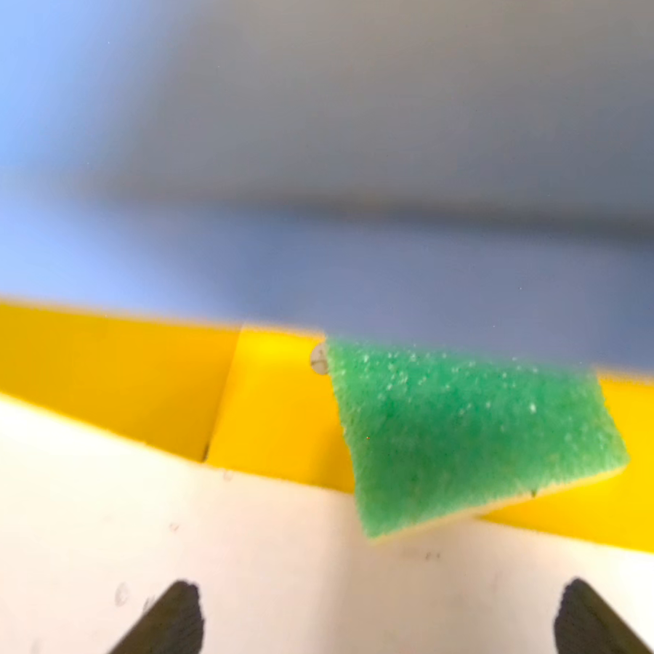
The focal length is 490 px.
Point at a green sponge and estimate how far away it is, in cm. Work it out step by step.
Pixel: (465, 434)
Edge pixels: (345, 441), (600, 387)
Apparent size = √((600 − 345)² + (441 − 387)²) = 261 px
Actual size ≈ 6.8 cm
Distance = focal length × actual size / apparent size = 490 × 6.8 / 261 = 12.8 cm
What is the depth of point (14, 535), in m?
0.165
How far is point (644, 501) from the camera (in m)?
0.132
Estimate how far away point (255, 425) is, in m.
0.155
